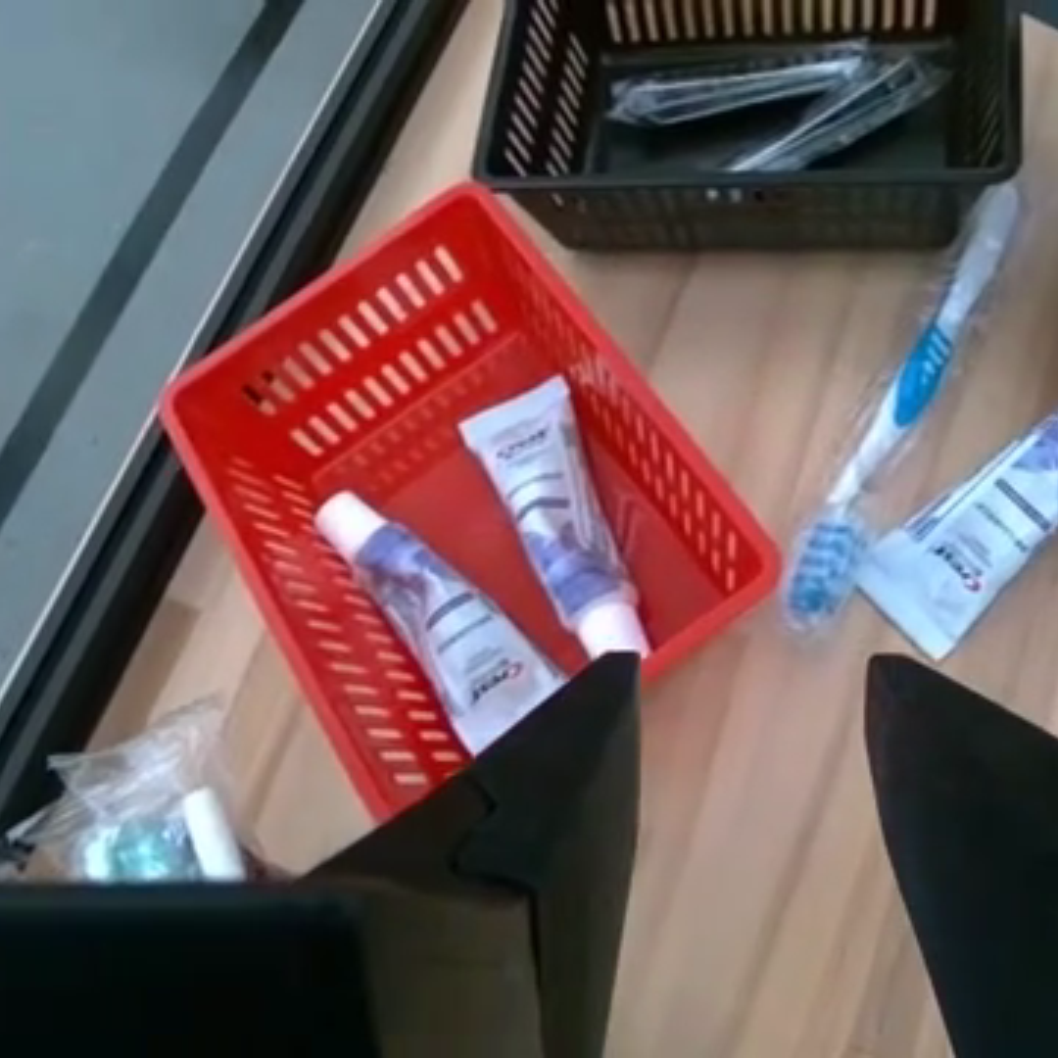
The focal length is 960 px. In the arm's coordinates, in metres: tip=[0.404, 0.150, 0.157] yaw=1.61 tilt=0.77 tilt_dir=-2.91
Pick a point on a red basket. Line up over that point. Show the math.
Red basket: pixel (315, 339)
Going straight down, the gripper lands at: (821, 842)
Offset right in the image ≈ -0.137 m
Offset up in the image ≈ 0.137 m
Image right, in the arm's axes = (cos(yaw), sin(yaw)) = (cos(1.61), sin(1.61)) = (-0.039, 0.999)
Image up, in the arm's axes = (-sin(yaw), cos(yaw)) = (-0.999, -0.039)
Move = offset right × image right + offset up × image up = -0.137 × (-0.039, 0.999) + 0.137 × (-0.999, -0.039) = (-0.132, -0.142) m
New position = tip + move = (0.404, 0.150) + (-0.132, -0.142) = (0.272, 0.008) m
Length of the move = √((-0.132)² + (-0.142)²) = 0.194 m
Lined up already (within 0.02 m)? 0.194 ≥ 0.02, so no
